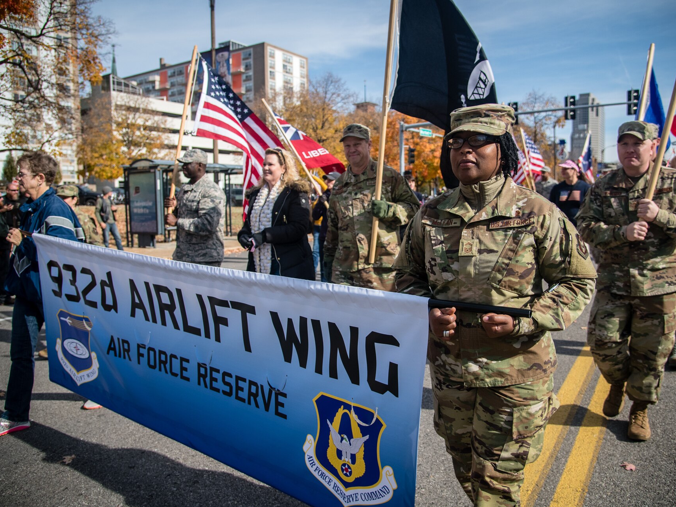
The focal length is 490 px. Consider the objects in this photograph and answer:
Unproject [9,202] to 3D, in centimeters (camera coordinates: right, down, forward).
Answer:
(-572, -88, 875)

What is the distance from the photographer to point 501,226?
2.08 meters

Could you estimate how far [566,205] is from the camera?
24.8ft

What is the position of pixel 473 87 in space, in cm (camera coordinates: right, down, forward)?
(104, -127, 367)

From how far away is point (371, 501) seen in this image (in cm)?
212

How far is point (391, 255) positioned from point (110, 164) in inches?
1554

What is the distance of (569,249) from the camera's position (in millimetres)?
2095

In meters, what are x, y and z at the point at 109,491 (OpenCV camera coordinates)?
(-1.37, 1.43, 2.98)

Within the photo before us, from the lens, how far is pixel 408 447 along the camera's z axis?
1.99 m

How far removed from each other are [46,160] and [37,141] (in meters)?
18.6

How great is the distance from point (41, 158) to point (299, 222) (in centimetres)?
206

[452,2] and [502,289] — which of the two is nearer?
[502,289]

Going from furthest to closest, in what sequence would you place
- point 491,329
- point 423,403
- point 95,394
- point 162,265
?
1. point 423,403
2. point 95,394
3. point 162,265
4. point 491,329

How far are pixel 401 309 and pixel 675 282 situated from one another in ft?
8.45

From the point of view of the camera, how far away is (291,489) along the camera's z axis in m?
2.42

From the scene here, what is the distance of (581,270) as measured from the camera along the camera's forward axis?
6.86 feet

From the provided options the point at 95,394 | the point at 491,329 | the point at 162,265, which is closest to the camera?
the point at 491,329

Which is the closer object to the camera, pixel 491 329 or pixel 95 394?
pixel 491 329

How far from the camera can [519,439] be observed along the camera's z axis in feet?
6.77

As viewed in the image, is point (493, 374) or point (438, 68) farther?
point (438, 68)

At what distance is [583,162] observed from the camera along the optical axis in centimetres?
1222

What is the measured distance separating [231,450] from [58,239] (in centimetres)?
204

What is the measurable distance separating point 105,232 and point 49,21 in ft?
24.5
